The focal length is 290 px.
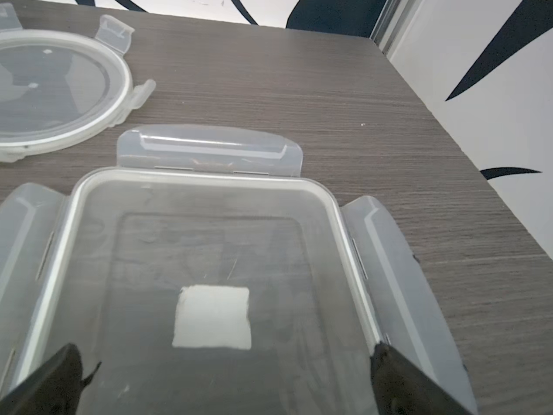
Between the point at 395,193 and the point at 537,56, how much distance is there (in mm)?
207

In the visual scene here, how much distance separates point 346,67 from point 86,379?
14.62 inches

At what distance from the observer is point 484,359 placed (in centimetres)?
18.1

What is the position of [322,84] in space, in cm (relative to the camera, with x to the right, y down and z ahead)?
(4.8, -12.6, 32.3)

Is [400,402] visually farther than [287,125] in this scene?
No

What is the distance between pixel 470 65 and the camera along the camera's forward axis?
363 mm

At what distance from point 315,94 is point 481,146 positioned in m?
0.196

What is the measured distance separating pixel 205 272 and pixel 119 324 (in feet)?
0.158

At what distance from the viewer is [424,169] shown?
0.275m

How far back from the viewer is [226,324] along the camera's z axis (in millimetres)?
151

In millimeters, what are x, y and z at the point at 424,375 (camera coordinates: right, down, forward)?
(37, 40, 82)

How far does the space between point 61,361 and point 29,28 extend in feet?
1.127

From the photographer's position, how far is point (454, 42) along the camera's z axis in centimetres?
37.9

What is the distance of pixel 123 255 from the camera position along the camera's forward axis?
15.7 cm

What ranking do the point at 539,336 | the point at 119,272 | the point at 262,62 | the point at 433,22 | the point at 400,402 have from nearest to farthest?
the point at 400,402
the point at 119,272
the point at 539,336
the point at 262,62
the point at 433,22

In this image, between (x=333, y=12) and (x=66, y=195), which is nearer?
(x=66, y=195)

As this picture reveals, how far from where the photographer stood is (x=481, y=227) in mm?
248

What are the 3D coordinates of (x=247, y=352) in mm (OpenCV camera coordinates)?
(-15, 66, 146)

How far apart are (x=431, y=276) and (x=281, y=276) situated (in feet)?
0.335

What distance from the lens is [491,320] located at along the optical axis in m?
0.198

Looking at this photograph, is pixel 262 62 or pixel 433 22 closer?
pixel 262 62

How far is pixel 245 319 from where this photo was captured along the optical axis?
0.155 m

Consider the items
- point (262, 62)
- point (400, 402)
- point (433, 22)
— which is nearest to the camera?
point (400, 402)
